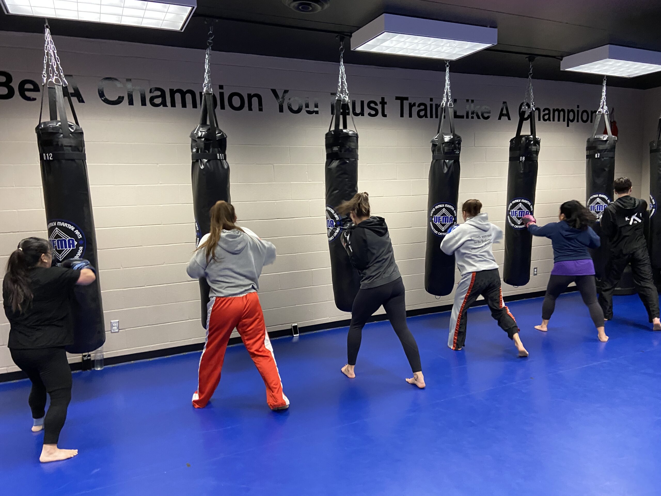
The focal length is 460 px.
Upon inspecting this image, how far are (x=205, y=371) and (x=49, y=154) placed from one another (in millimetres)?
1695

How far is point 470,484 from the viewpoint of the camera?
7.47 feet

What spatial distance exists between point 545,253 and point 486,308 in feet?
4.68

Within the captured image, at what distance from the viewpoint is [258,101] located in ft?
14.6

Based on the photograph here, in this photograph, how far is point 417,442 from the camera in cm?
267

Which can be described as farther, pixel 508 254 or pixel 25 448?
pixel 508 254

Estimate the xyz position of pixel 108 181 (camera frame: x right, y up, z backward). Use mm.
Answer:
(-1933, 581, -3963)

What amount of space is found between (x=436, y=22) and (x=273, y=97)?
5.77ft

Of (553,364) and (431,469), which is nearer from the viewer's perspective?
(431,469)

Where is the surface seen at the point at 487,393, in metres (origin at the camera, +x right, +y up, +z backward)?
(1.13, -1.04, -3.28)

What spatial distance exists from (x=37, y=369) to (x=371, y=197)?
3.49 meters

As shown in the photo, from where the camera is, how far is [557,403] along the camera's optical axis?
3080mm

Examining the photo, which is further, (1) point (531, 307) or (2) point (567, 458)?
(1) point (531, 307)

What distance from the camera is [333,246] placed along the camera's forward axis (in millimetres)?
3791

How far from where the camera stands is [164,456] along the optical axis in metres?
2.62

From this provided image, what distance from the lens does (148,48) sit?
3.99 meters

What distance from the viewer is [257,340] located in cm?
311

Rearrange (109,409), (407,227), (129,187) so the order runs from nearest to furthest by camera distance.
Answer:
(109,409)
(129,187)
(407,227)

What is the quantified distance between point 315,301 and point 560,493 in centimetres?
308

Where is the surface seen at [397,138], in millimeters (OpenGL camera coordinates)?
(758, 1245, -5176)

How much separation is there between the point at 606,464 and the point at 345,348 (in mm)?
2374

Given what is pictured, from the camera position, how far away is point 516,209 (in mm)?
4500

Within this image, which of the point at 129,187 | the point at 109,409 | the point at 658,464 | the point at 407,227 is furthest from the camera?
the point at 407,227
